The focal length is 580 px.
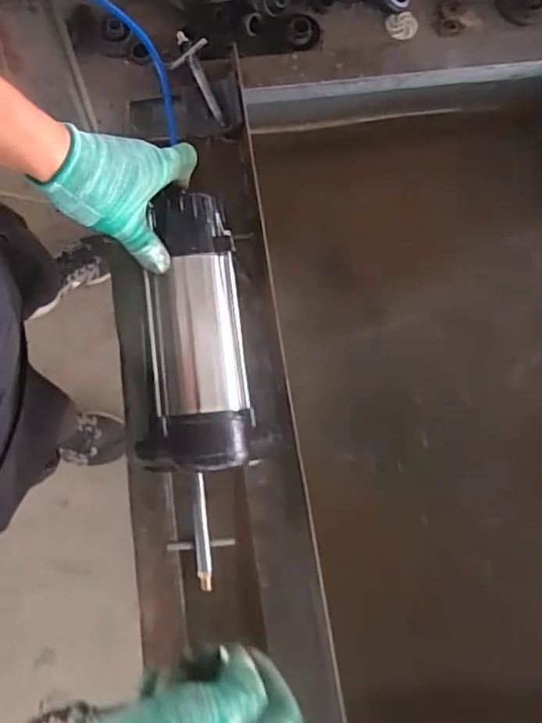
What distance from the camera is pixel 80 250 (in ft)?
4.175

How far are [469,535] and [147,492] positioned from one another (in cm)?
43.8

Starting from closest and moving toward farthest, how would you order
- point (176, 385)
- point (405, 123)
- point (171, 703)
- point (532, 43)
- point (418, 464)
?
point (171, 703) → point (176, 385) → point (532, 43) → point (405, 123) → point (418, 464)

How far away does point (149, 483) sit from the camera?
22.43 inches

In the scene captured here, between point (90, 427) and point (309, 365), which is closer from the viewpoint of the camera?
point (309, 365)

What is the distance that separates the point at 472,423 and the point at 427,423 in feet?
0.166

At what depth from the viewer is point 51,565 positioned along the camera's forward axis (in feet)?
4.187

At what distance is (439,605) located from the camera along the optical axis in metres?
0.820

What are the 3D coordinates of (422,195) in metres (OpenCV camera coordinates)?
(0.184, -0.212, 0.741)

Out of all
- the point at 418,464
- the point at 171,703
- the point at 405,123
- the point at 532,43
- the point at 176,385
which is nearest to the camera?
the point at 171,703

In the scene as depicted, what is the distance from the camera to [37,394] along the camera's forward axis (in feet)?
2.054

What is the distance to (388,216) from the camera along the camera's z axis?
74.8 centimetres

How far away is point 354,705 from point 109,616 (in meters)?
0.642

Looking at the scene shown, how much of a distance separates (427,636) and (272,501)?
328 millimetres

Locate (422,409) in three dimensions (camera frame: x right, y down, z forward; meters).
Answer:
(0.183, 0.049, 0.810)

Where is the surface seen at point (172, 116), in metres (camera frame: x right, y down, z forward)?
(-0.109, -0.273, 0.603)

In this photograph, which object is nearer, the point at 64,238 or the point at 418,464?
the point at 418,464

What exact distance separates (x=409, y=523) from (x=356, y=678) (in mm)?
185

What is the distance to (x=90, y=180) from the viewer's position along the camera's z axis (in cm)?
40.9

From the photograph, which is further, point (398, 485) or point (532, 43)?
point (398, 485)

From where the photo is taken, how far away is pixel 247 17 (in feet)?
4.452

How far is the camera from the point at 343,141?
757 mm

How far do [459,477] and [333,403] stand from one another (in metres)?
0.171
